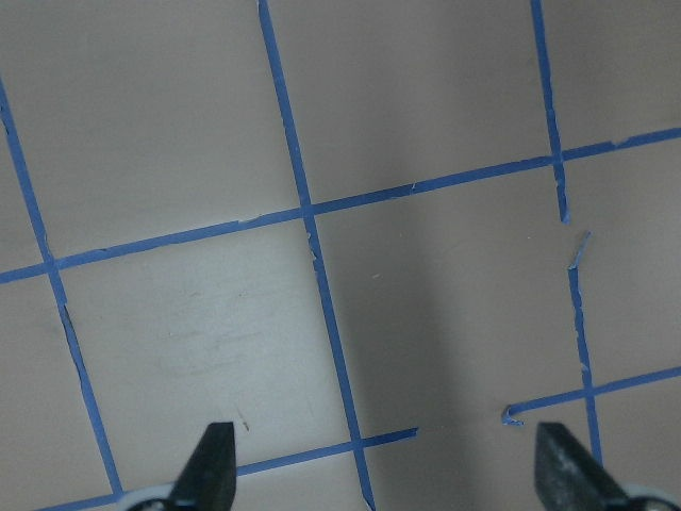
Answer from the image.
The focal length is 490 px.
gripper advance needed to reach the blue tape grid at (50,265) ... 29.5 centimetres
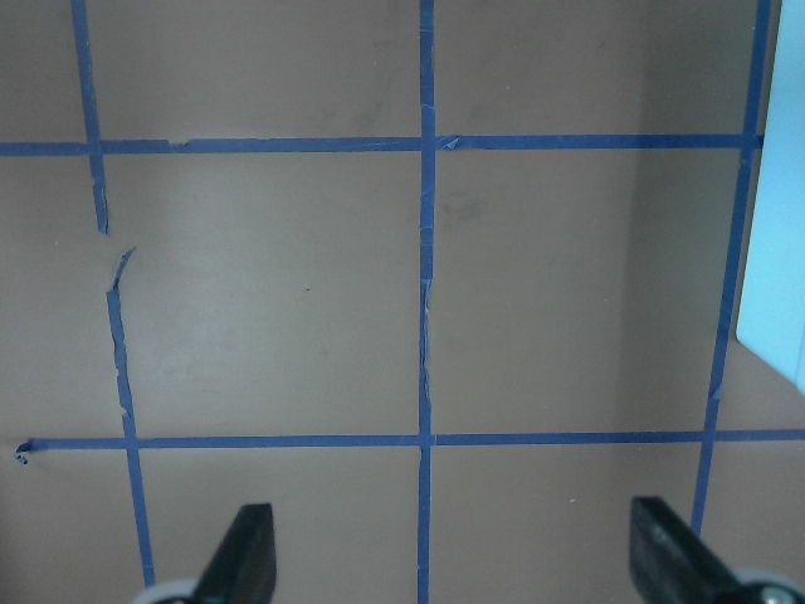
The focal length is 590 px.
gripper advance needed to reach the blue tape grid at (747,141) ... 29.0 centimetres
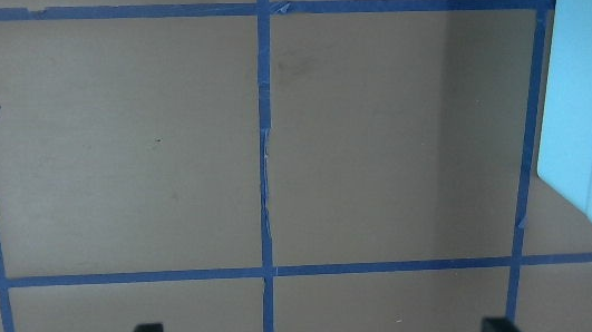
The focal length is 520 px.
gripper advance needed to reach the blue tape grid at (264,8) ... 28.6 centimetres
